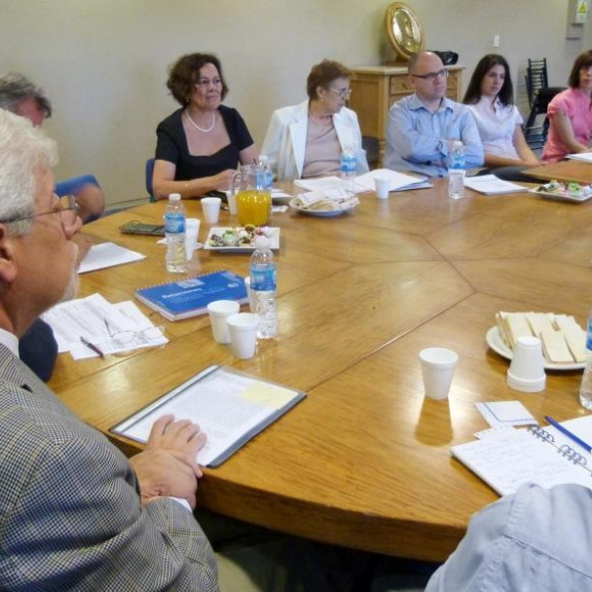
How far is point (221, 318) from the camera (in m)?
1.59
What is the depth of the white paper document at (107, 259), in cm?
218.8
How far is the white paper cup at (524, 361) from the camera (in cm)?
137.4
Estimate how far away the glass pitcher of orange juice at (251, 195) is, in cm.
249.2
